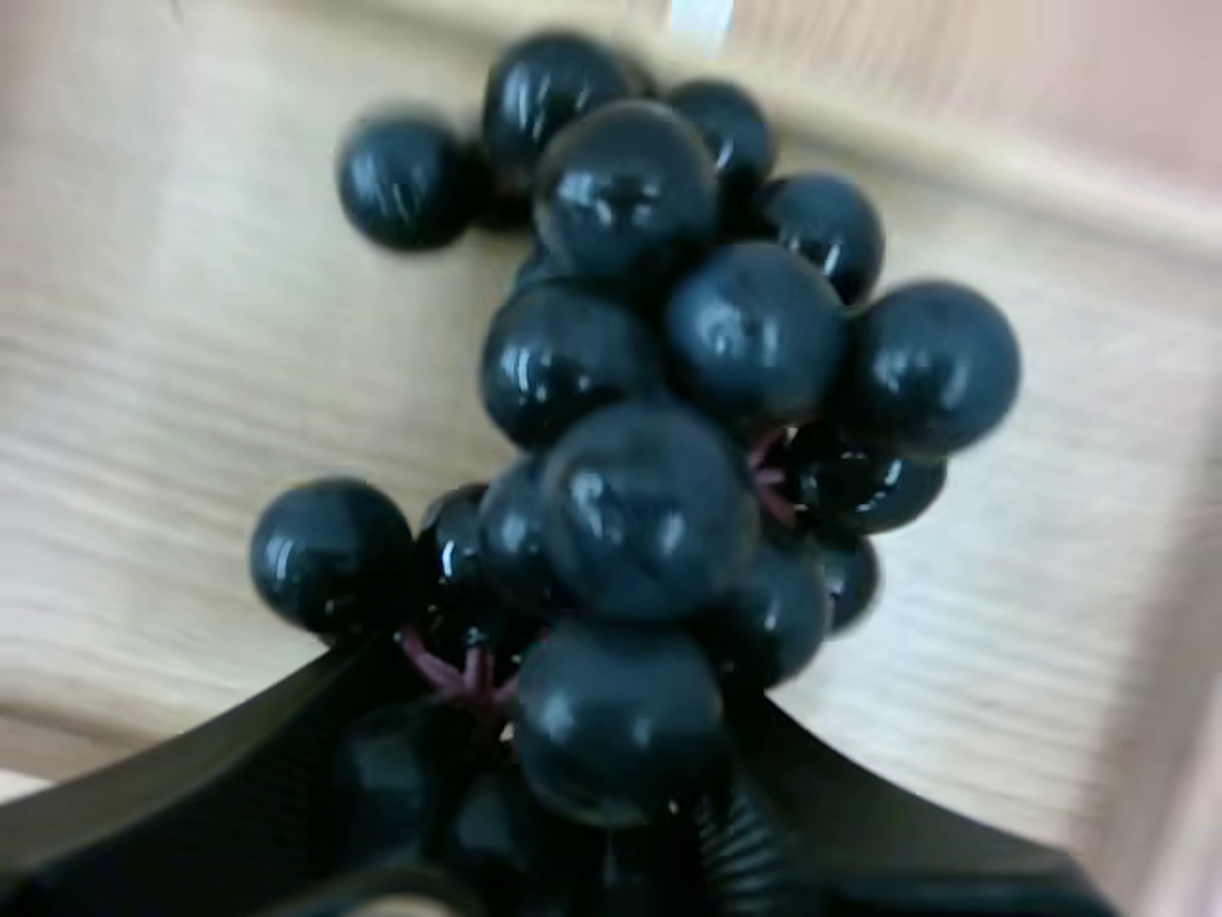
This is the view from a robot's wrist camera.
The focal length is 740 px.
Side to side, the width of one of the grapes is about 2.5 centimetres.
